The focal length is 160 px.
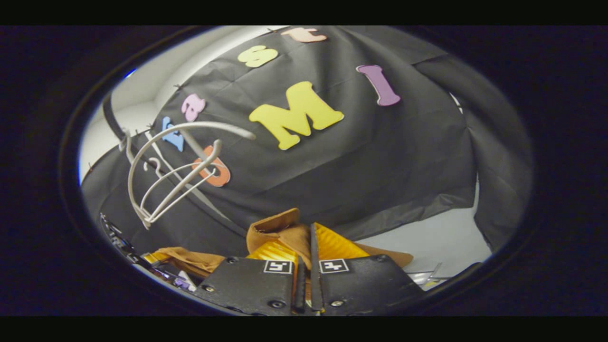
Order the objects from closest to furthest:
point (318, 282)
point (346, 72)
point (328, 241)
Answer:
point (318, 282)
point (328, 241)
point (346, 72)

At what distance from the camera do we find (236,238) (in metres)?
1.018

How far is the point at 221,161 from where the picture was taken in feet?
2.971

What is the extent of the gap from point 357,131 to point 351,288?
0.781 metres

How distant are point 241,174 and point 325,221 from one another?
71.5 centimetres

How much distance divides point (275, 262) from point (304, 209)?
1.036 meters

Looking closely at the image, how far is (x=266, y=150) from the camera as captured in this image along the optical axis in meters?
0.868

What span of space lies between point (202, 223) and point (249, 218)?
349 millimetres

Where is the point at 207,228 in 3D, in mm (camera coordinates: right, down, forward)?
(-633, 331, 904)

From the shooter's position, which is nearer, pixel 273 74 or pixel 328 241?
pixel 328 241

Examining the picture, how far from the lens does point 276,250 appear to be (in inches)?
3.99

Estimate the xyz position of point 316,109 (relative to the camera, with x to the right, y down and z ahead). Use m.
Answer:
(0.080, -0.424, 0.676)

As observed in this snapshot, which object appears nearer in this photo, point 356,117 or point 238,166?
point 356,117

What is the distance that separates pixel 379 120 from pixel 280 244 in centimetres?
78.6

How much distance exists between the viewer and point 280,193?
102.6 cm

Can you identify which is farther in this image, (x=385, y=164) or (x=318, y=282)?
(x=385, y=164)

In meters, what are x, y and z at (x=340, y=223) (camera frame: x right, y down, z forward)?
(0.316, 0.330, 1.156)

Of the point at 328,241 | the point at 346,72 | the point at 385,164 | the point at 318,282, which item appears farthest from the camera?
the point at 385,164

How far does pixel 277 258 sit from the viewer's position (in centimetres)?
9.2

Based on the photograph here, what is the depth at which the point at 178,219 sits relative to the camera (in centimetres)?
78.4

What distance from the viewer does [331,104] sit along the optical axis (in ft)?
2.124

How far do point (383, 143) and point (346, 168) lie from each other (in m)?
0.266

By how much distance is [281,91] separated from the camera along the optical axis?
0.650 m
